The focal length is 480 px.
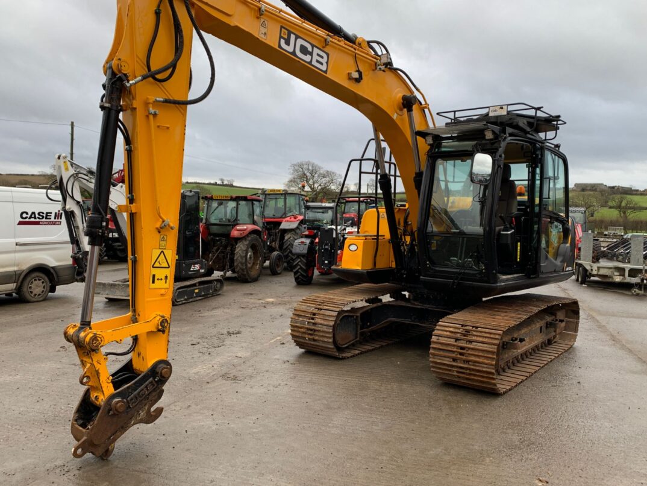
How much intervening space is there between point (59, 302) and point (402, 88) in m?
7.89

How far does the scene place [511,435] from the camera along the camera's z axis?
12.9 ft

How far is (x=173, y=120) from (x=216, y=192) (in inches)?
1088

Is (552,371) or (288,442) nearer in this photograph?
(288,442)

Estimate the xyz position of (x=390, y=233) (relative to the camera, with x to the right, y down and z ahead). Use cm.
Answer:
(88, -13, 640)

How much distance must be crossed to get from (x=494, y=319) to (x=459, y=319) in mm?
351

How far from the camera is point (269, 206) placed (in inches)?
632

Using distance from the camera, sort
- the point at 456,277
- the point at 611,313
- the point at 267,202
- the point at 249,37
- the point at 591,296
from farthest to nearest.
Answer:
the point at 267,202
the point at 591,296
the point at 611,313
the point at 456,277
the point at 249,37

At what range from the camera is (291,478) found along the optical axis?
3215 millimetres

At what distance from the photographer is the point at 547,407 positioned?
452 centimetres

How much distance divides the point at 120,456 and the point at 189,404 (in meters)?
1.00

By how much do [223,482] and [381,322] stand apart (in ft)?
12.2

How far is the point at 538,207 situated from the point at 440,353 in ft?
6.87

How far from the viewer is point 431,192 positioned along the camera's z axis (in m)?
5.52

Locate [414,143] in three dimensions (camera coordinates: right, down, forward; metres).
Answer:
(1.09, -1.20, 5.86)

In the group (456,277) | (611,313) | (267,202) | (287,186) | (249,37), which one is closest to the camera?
(249,37)

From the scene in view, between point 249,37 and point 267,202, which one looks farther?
point 267,202

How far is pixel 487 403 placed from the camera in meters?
4.59

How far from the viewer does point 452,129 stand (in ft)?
17.4

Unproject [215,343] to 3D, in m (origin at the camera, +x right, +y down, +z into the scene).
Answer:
(-1.45, 1.36, 6.53)

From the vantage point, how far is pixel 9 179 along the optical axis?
939 inches

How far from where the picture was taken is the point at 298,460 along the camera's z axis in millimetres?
3445
